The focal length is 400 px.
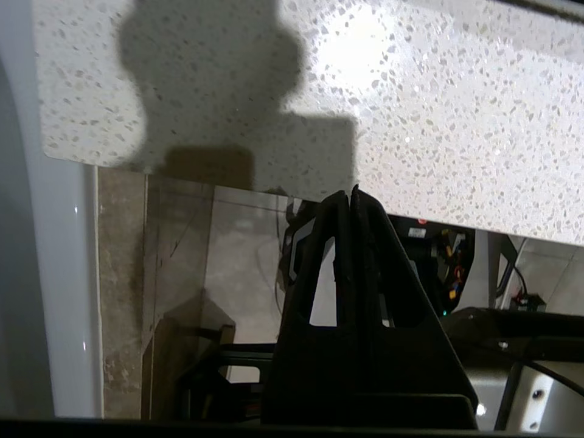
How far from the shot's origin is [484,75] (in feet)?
0.727

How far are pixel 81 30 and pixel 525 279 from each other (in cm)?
152.6

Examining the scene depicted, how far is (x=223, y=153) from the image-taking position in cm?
24.3

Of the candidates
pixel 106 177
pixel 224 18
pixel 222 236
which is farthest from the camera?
pixel 222 236

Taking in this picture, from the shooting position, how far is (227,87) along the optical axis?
0.745 ft

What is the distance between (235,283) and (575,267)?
3.967 feet

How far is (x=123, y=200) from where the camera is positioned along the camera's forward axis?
0.541m

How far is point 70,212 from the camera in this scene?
1.698ft

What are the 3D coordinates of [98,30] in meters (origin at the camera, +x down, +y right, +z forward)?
(-0.099, -0.102, 0.216)

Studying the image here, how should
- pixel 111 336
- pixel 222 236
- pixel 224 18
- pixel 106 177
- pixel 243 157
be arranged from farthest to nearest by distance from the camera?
pixel 222 236, pixel 111 336, pixel 106 177, pixel 243 157, pixel 224 18

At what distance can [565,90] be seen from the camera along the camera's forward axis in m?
0.224

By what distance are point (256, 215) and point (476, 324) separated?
888mm

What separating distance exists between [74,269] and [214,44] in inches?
17.70

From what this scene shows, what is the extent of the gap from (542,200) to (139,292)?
1.770 feet

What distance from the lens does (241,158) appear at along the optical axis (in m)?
0.244

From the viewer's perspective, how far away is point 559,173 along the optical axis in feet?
0.802

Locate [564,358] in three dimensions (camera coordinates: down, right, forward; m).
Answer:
(0.136, 0.264, 0.363)

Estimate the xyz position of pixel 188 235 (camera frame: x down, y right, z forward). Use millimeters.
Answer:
(46, -279, 1096)

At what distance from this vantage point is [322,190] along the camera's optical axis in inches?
9.91

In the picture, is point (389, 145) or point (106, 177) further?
point (106, 177)

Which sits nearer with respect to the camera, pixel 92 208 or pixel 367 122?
pixel 367 122

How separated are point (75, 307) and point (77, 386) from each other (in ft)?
0.504

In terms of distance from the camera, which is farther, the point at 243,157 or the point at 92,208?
the point at 92,208
